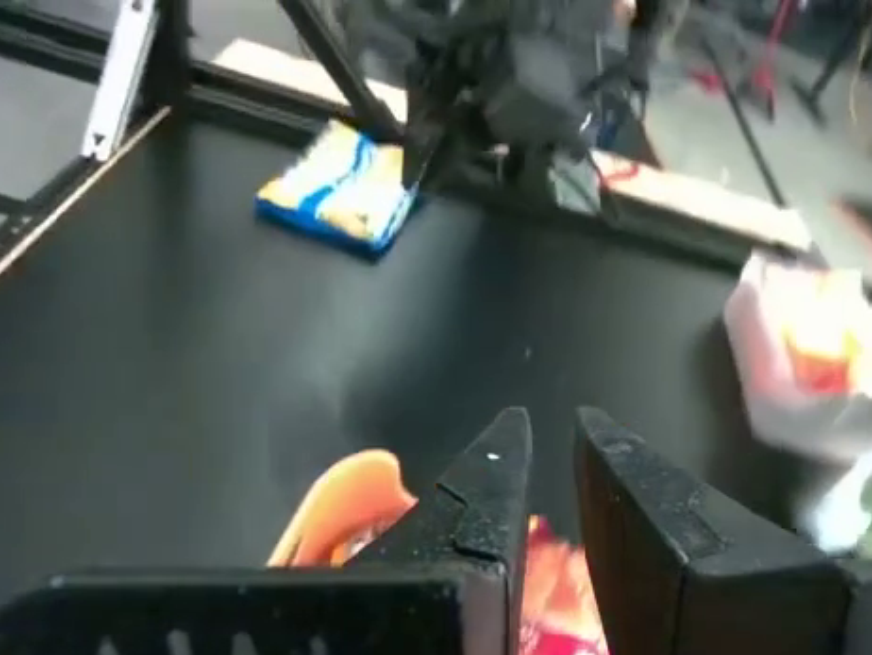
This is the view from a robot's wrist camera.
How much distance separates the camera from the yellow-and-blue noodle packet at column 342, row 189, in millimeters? 522 millimeters or so.
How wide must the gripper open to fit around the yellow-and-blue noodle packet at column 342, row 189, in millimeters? 106 millimeters or so.
